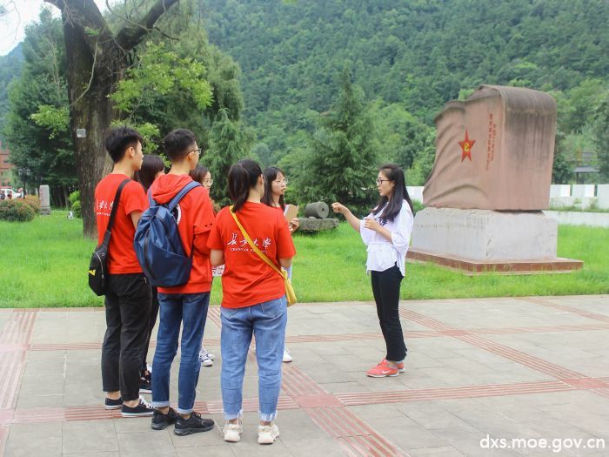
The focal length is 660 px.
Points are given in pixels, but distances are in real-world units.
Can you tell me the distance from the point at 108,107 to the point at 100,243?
457 inches

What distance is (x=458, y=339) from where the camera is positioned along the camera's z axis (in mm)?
6539

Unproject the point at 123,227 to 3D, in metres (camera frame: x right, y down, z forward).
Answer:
(-1.13, -0.01, 4.09)

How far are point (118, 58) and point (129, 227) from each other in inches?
464

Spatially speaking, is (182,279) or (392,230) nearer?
(182,279)

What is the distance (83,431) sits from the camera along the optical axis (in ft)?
12.7

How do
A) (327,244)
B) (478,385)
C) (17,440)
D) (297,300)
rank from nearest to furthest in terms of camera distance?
(17,440) < (478,385) < (297,300) < (327,244)

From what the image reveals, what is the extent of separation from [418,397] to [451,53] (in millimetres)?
60845

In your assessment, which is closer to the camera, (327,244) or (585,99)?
(327,244)

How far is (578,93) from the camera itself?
53094 mm

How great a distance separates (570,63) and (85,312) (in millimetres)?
58602

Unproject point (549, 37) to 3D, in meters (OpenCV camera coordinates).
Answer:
(22.25, -17.31, 59.66)

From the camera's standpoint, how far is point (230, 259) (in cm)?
375

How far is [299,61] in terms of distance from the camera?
6075cm

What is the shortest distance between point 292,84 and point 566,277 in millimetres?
49165

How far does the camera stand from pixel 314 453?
143 inches

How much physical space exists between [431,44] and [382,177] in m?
62.8

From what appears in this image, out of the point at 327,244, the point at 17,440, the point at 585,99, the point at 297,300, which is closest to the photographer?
the point at 17,440

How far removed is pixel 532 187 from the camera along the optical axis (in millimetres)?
11281

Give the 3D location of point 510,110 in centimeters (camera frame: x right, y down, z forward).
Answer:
(345, -199, 1102)

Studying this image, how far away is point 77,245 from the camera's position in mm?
13953

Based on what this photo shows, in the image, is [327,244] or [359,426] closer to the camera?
[359,426]

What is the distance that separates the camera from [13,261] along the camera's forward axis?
11.4 meters
